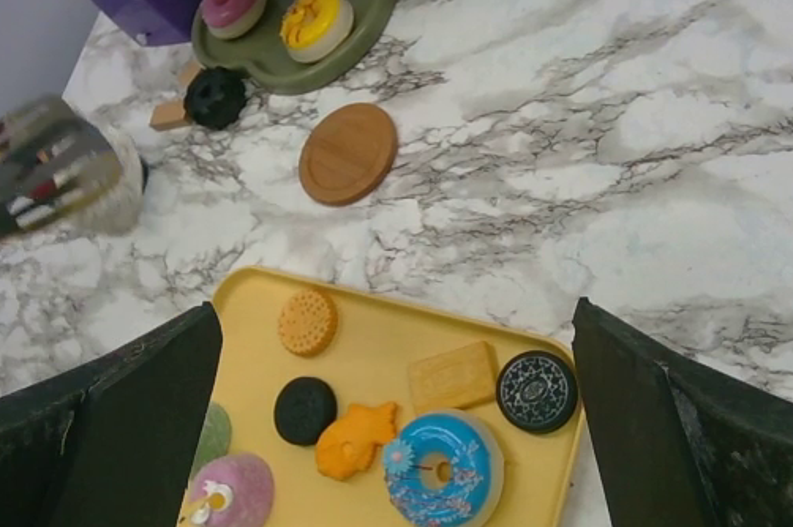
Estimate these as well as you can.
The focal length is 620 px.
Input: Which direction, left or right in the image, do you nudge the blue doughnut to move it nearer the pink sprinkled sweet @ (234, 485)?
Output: left
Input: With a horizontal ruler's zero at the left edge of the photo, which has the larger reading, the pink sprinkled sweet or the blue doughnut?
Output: the blue doughnut
